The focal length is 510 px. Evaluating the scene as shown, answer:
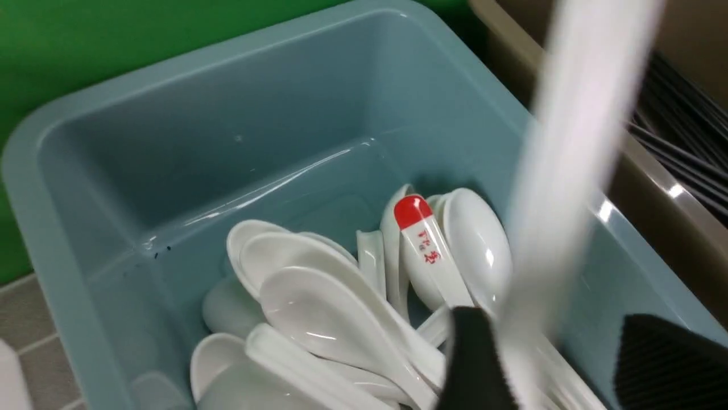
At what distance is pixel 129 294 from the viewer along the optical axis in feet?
0.78

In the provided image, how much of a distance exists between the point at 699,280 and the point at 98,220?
0.992 feet

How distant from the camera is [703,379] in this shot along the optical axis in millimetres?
90

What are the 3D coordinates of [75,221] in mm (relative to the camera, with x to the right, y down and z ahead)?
(-126, 4, 224)

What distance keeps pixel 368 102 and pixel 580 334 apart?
18.7 centimetres

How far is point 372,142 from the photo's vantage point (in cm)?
35.2

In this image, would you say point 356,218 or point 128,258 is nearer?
point 128,258

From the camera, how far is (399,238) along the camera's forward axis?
25.8 cm

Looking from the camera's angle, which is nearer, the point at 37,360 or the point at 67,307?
the point at 67,307

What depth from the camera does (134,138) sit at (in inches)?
10.24

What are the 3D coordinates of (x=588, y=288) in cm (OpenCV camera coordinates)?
(10.9, 3.8, 25.2)

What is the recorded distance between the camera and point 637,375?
0.11 meters

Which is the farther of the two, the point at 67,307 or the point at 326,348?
the point at 326,348

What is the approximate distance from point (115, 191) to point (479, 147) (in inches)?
7.59

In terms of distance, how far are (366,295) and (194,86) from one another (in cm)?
13.4

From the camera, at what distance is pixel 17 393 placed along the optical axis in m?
0.25

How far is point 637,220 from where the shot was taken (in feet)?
0.92

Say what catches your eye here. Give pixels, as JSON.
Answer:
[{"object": "spoon", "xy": [560, 170]}]
